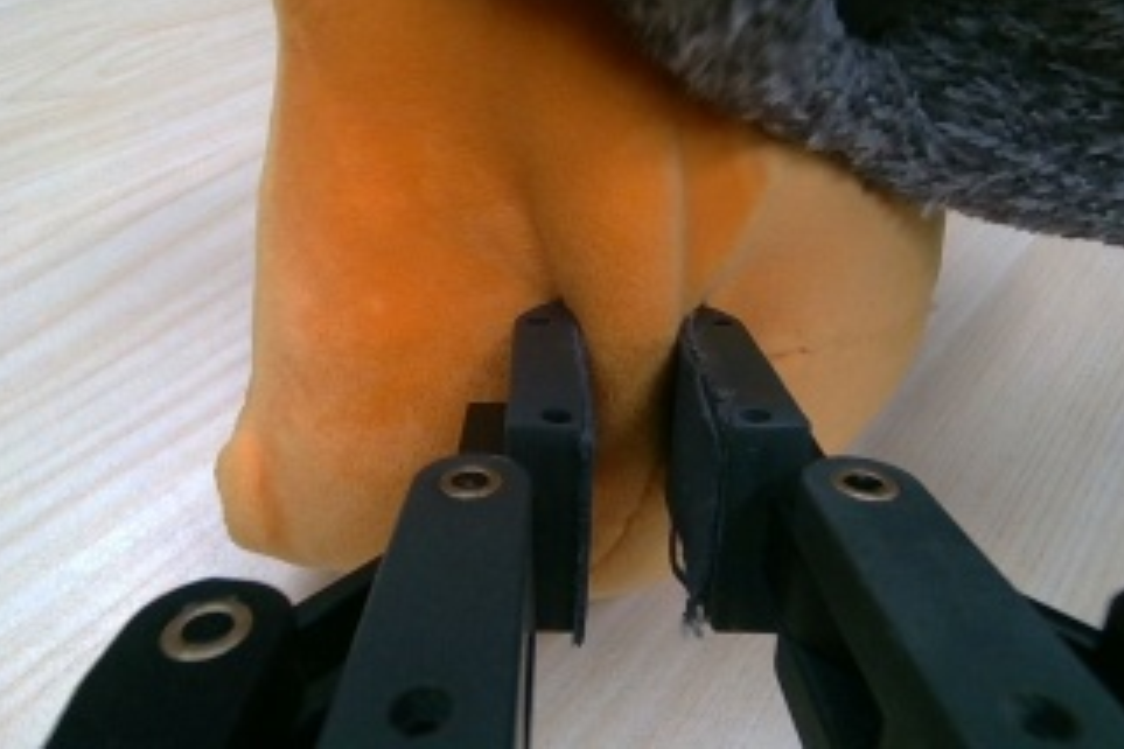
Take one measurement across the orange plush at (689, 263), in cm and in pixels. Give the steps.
True span ≈ 9.7 cm
Endpoints: (261, 232), (931, 282)
Span in pixels = √((931 - 261)² + (282 - 232)²) = 672 px
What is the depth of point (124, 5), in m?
0.262
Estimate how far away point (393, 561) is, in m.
0.060
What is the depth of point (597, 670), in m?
0.148
